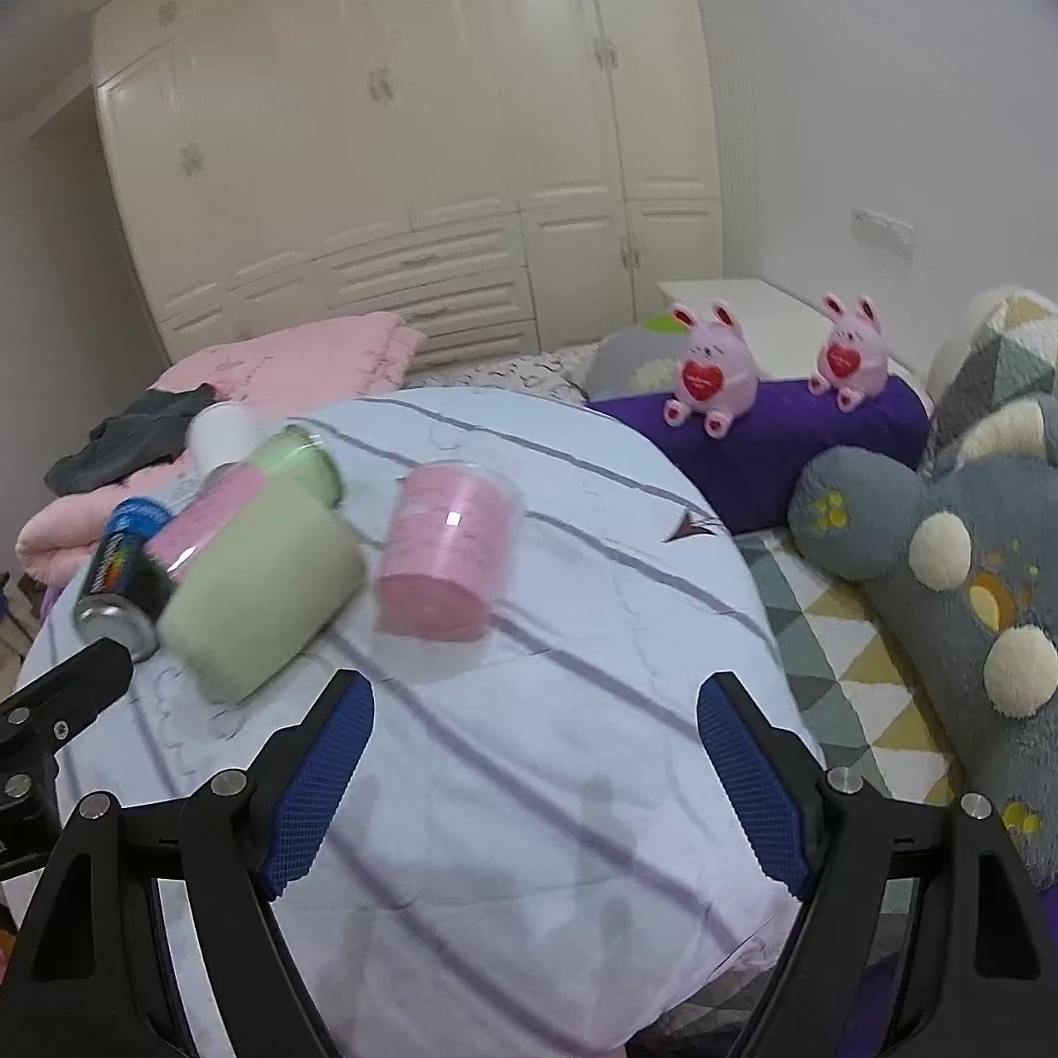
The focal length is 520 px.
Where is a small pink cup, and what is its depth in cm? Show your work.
Location: (456, 514)
Edge pixels: (426, 637), (471, 465)
Apparent span = √((471 − 426)² + (637 − 465)²) = 178 px
Real span ≈ 8.6 cm
Depth = focal length × real span ÷ apparent span = 520 × 8.6 ÷ 178 = 25.1 cm
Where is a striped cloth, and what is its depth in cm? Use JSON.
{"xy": [535, 868], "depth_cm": 15.9}
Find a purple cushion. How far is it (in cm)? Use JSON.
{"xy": [748, 473], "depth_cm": 64.9}
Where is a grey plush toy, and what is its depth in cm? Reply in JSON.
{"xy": [951, 559], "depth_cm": 43.3}
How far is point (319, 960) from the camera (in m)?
0.132
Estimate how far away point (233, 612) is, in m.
0.211
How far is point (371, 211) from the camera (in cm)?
153.5
